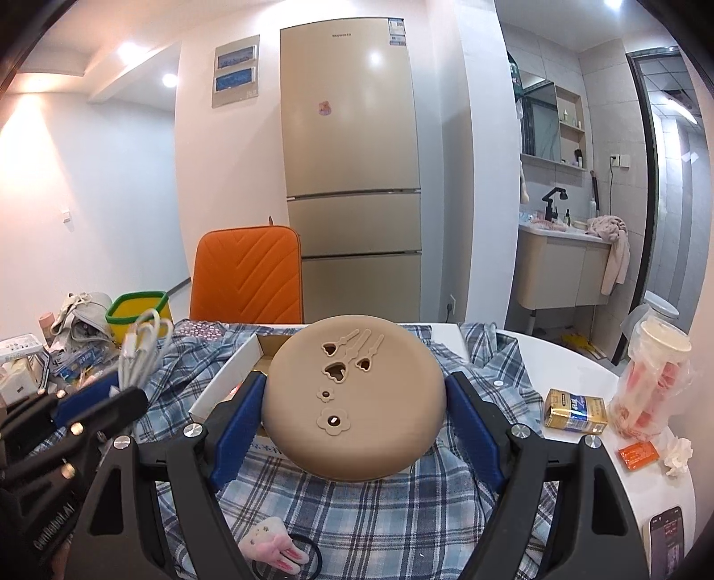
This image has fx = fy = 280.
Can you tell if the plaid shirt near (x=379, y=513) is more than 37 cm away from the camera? No.
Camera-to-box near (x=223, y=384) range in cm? 31.3
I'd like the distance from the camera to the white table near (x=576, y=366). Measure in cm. 33.3
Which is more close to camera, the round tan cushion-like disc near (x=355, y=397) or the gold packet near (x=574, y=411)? round tan cushion-like disc
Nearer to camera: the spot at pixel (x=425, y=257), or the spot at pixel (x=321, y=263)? spot at pixel (x=321, y=263)
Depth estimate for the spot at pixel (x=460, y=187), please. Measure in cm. 116.8
